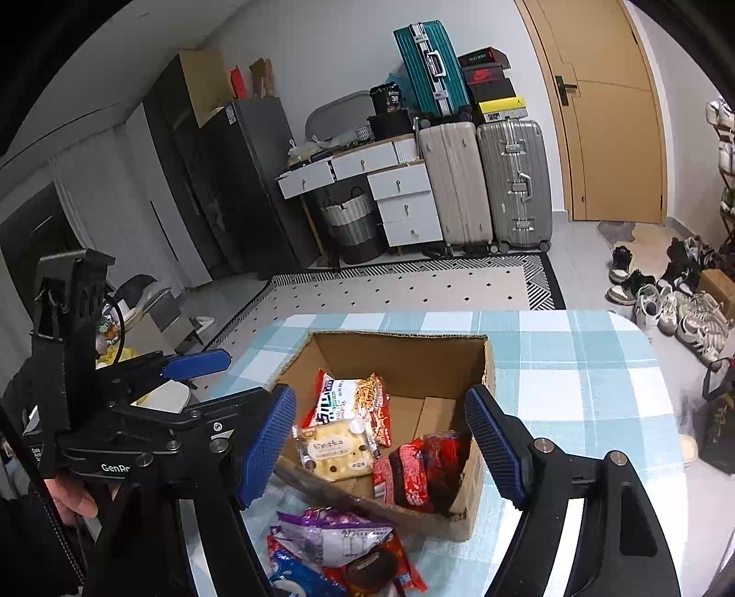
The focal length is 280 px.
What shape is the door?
The door is a tall rectangle.
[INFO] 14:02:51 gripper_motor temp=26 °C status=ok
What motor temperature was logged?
26 °C
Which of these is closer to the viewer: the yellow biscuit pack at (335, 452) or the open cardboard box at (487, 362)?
the open cardboard box
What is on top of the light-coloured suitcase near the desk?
It is a smaller teal suitcase.
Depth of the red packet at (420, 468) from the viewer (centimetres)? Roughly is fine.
approx. 20 cm
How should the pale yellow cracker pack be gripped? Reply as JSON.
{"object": "pale yellow cracker pack", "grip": "gentle pinch on opposite sides", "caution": "avoid crushing the contents"}
